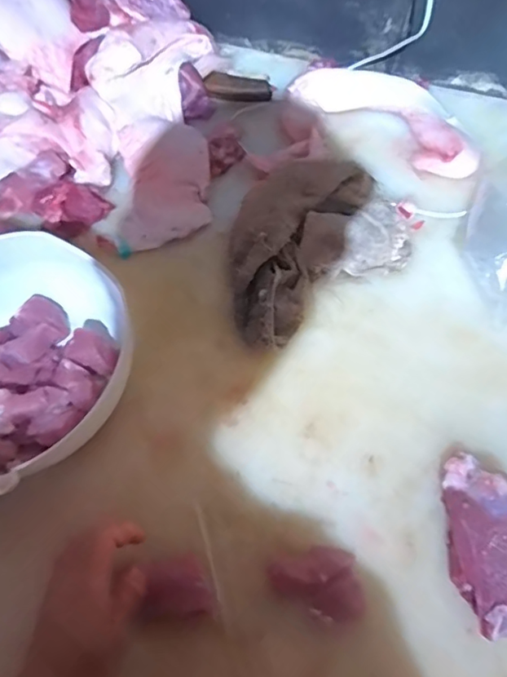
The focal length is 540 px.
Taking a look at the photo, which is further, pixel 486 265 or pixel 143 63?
pixel 143 63

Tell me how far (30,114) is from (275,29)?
330 millimetres

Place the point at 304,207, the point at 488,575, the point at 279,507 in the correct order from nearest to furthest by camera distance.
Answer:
1. the point at 488,575
2. the point at 279,507
3. the point at 304,207

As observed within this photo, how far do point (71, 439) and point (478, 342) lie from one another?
1.364ft

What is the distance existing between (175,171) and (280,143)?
0.478 feet

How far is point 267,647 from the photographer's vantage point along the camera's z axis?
46.0 cm

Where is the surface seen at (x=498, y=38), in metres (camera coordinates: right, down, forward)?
(0.291, -0.356, 0.643)

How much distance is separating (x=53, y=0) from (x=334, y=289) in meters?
0.49

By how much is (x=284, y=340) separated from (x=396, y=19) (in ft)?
1.37

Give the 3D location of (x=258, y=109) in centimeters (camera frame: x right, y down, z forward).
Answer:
(0.7, -29.0, 68.7)

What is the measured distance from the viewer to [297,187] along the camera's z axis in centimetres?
57.7

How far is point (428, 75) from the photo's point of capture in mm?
696

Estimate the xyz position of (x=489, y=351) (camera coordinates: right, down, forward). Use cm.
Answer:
(24.8, 1.4, 56.9)

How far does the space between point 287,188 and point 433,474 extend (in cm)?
32.5

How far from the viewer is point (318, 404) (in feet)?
1.79

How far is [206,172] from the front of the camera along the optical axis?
0.63m

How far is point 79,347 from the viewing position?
0.53m

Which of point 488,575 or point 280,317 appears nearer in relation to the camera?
point 488,575

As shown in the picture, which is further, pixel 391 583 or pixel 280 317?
pixel 280 317

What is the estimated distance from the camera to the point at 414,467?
52.3cm

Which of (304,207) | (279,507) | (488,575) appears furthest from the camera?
(304,207)

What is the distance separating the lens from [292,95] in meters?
0.66

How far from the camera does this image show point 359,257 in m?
0.58
